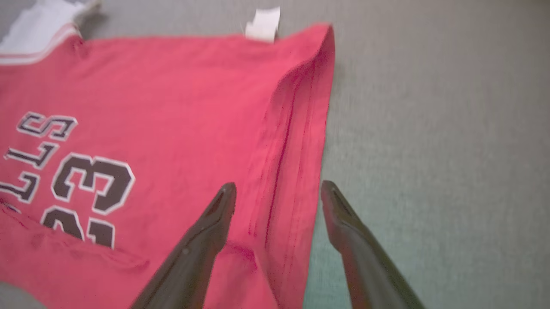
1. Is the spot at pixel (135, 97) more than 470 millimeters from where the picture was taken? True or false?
False.
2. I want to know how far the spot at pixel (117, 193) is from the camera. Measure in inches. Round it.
~7 inches.
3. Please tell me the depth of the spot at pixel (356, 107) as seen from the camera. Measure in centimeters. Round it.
~17 centimeters.
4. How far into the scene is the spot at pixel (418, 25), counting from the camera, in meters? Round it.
~0.19 meters.
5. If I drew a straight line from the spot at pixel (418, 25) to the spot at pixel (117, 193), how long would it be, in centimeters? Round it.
~31 centimeters.
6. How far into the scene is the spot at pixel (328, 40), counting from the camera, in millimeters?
~167 millimeters.
